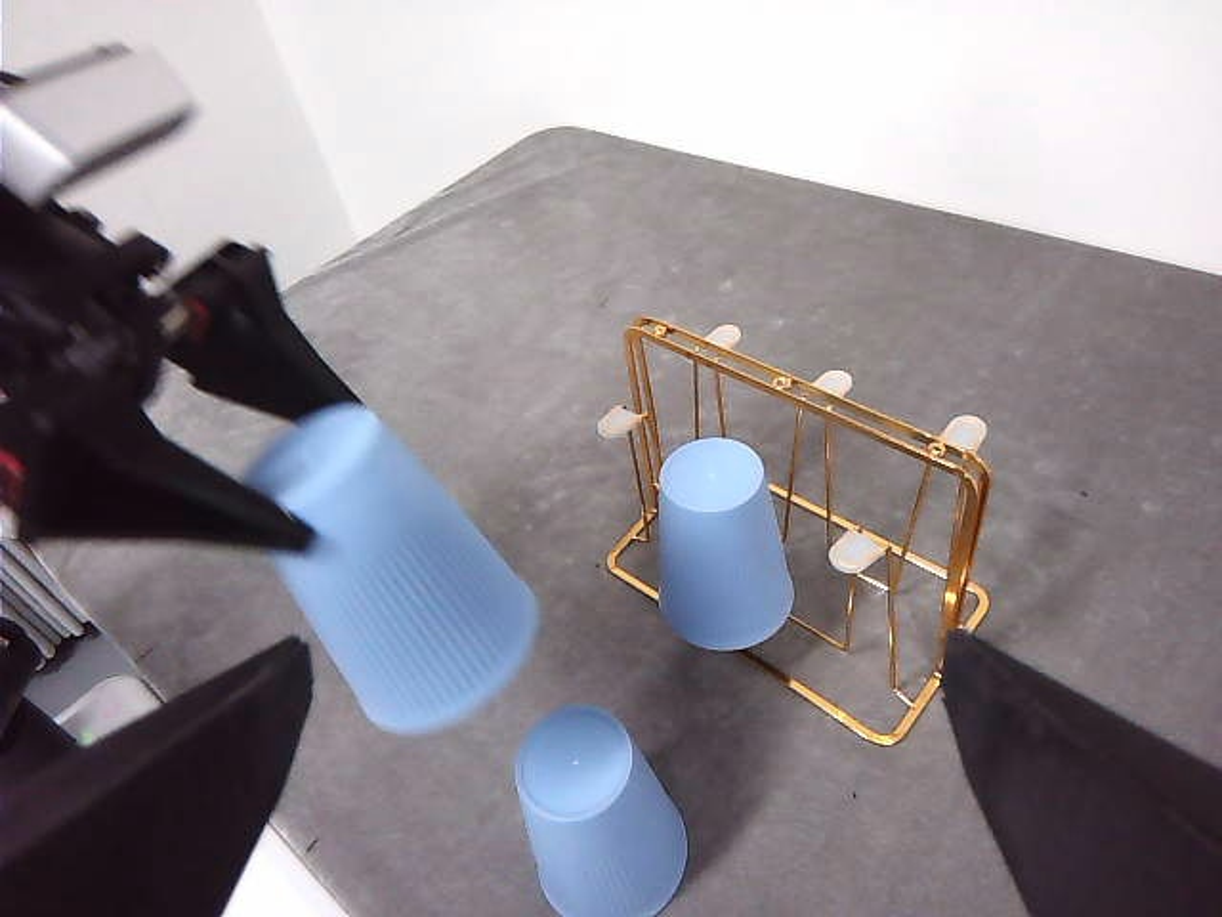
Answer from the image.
Question: will need to grip the cup at (x=417, y=610), how wide is it
1) 2.4 inches 2) 1.1 inches 3) 0.2 inches 4) 0.5 inches
Answer: 1

Question: How long would the cup at (x=417, y=610) be if I held it up to a ruler?
1) 2.7 inches 2) 4.5 inches 3) 1.6 inches 4) 7.5 inches
Answer: 2

